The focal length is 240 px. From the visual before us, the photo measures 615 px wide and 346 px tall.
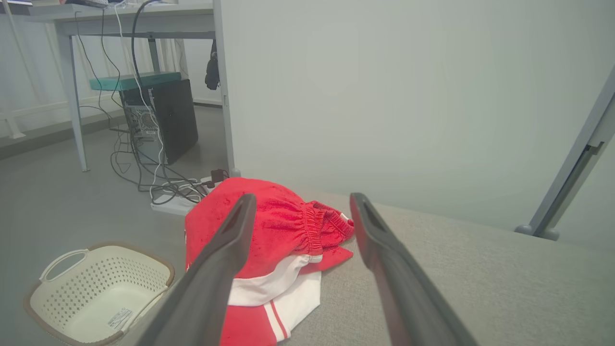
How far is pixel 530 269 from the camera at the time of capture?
0.328 metres

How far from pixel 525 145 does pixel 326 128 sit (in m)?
0.523

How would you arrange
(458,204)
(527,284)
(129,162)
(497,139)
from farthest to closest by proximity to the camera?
(129,162) → (458,204) → (497,139) → (527,284)

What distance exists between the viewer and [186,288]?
0.062 m

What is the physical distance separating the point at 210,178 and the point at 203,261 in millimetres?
1326

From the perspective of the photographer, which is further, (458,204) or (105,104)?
(105,104)

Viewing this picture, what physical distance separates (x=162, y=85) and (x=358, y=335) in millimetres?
1616

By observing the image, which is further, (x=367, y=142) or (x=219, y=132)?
(x=219, y=132)

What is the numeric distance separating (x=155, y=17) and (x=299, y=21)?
0.534 meters

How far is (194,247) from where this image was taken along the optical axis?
0.273 metres

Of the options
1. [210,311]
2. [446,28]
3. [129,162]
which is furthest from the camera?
[129,162]

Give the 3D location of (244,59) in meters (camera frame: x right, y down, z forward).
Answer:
(-0.191, -0.375, 0.705)

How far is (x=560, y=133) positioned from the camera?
54.5 cm

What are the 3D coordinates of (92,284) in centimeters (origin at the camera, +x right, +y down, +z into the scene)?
(-60.4, 28.3, 63.1)

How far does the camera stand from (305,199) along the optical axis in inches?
19.79

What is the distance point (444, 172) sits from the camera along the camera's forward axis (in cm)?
67.2

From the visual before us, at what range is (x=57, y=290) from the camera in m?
0.556

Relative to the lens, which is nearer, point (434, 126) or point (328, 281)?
point (328, 281)

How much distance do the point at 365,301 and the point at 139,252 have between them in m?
0.649

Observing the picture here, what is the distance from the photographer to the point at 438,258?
1.117 ft

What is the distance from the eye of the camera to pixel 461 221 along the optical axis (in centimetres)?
44.9

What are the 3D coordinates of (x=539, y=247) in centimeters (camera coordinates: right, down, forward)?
(39.3, 10.8, 38.4)

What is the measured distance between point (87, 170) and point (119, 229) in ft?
2.507
